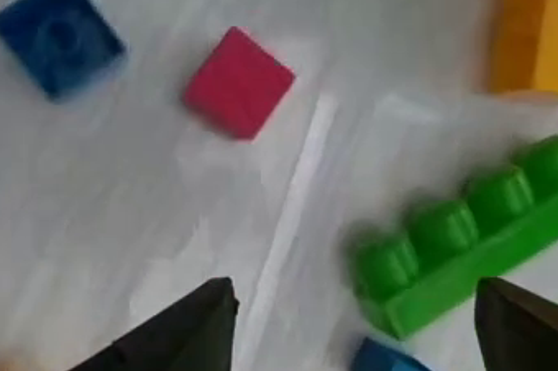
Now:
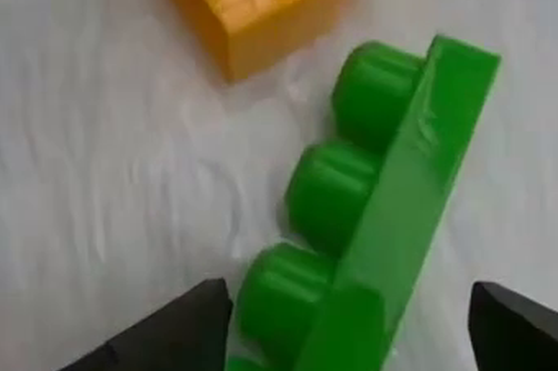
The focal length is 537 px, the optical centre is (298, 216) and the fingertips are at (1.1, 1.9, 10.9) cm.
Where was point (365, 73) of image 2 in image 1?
out of view
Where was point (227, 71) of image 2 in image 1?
[494, 90]
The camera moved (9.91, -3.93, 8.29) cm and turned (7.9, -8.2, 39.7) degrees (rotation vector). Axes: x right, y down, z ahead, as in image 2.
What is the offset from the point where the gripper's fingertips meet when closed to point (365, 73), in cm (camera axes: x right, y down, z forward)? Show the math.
Same point in image 1: out of view, so can't triangulate
Depth ≈ 14.0 cm
Right of the camera = (x - centre x) * depth / focal length = (365 - 298) * 14.0 / 537 = 1.7 cm
Down from the camera = (y - centre y) * depth / focal length = (73 - 216) * 14.0 / 537 = -3.7 cm
Offset = (right, down, depth) - fingertips = (1.7, -3.7, 14.0) - (1.1, 1.9, 10.9) = (0.6, -5.6, 3.1) cm
Between the fingers? no
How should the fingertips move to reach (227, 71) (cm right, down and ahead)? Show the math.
Same point in image 1: (494, 90)
Lens distortion: small
With the camera's turn undone = (494, 90) rotated by (-7.9, 8.2, -39.7) degrees = (465, 35)
Shift in x = 465 - 227 = 238 px
Pixels from centre = 465 - 298 = 167 px
Depth = (focal length * move right - pixels from centre * move ahead) / shift = (537 * 9.91 - 167 * 8.29) / 238 = (5321.67 - 1384.43) / 238 = 3937.24 / 238 = 16.5 cm
Right of the camera = (x - centre x) * depth / focal length = (227 - 298) * 16.5 / 537 = -2.2 cm
Down from the camera = (y - centre y) * depth / focal length = (71 - 216) * 16.5 / 537 = -4.5 cm
Offset = (right, down, depth) - fingertips = (-2.2, -4.5, 16.5) - (1.1, 1.9, 10.9) = (-3.3, -6.4, 5.6) cm
Between the fingers? no
